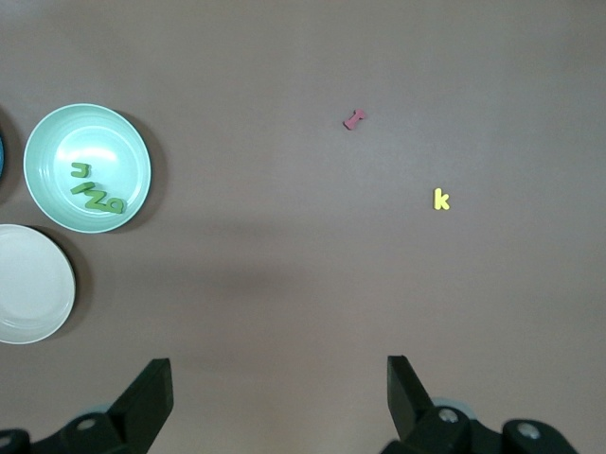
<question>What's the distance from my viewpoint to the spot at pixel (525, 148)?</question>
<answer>about 22.4 in</answer>
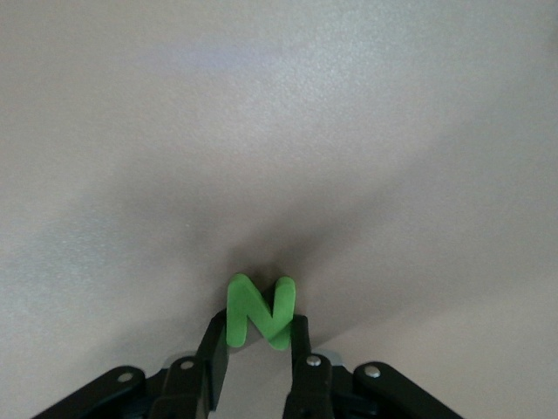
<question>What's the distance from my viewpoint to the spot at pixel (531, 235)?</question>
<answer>about 6.0 in</answer>
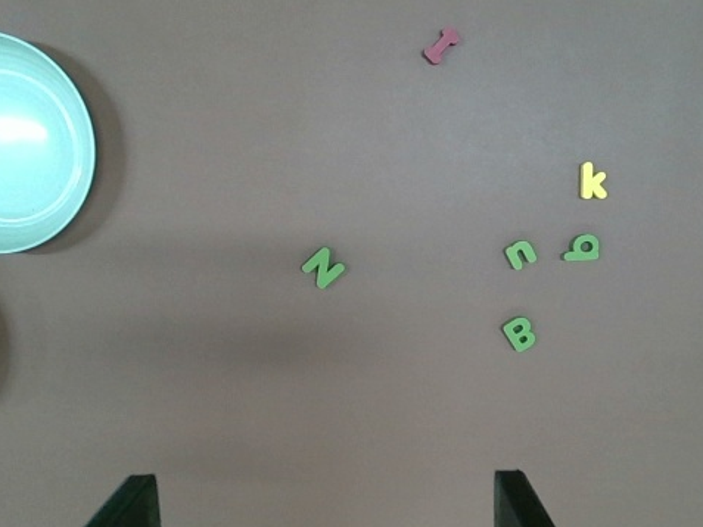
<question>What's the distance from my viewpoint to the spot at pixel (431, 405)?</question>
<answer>about 22.2 in</answer>
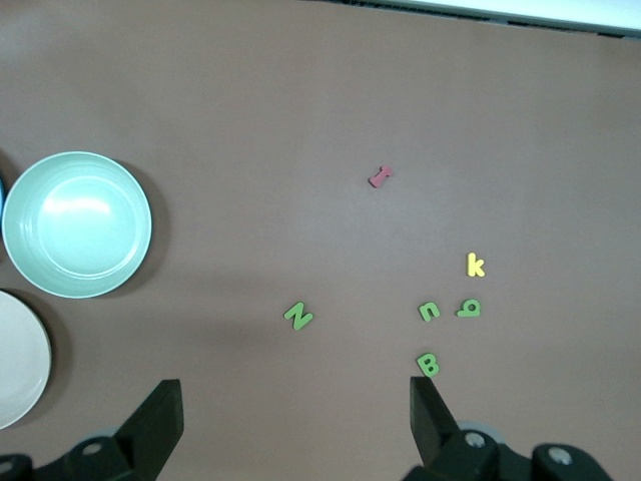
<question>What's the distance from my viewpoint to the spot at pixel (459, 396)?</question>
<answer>about 22.0 in</answer>
